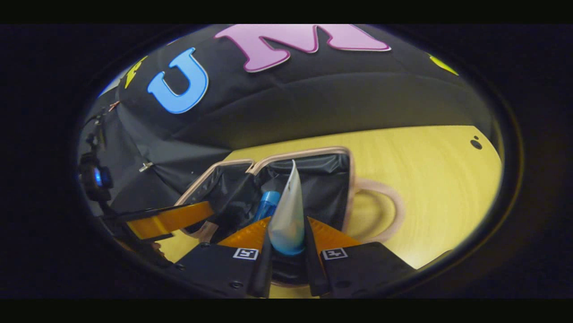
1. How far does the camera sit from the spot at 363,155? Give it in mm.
approximately 284 mm
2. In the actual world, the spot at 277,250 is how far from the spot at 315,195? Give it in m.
approximately 0.178 m
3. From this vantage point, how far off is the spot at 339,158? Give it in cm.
approximately 25.0 cm
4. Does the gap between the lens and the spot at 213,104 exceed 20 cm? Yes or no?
yes
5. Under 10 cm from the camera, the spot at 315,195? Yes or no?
no
